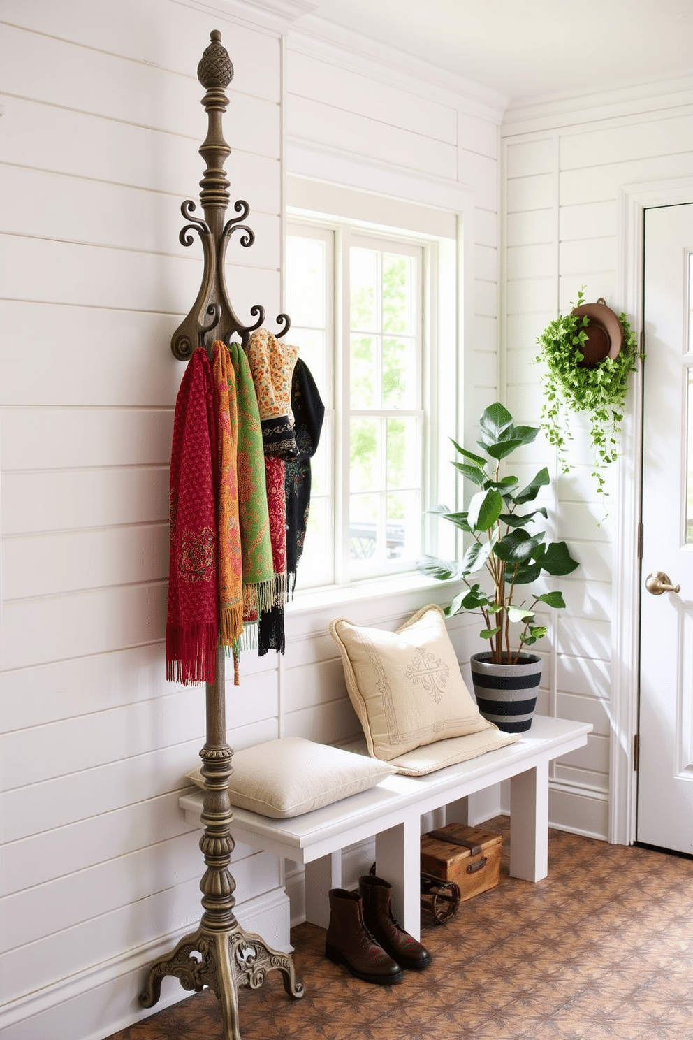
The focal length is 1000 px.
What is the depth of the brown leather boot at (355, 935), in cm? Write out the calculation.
Edges: (331, 888), (385, 984)
Actual size ≈ 30.3 cm
Size in pixels = √((385 − 331)² + (984 − 888)²) = 110 px
Distance from the camera = focal length × actual size / size in pixels = 1000 × 30.3 / 110 = 275.5 cm
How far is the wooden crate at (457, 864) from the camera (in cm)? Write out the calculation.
Edges: (420, 860), (500, 860)
Actual size ≈ 26.5 cm
Size in pixels = 500 − 420 = 80 px
Distance from the camera = focal length × actual size / size in pixels = 1000 × 26.5 / 80 = 331.2 cm
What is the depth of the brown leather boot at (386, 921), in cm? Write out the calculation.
Edges: (363, 876), (415, 969)
Actual size ≈ 30.3 cm
Size in pixels = √((415 − 363)² + (969 − 876)²) = 107 px
Distance from the camera = focal length × actual size / size in pixels = 1000 × 30.3 / 107 = 283.2 cm
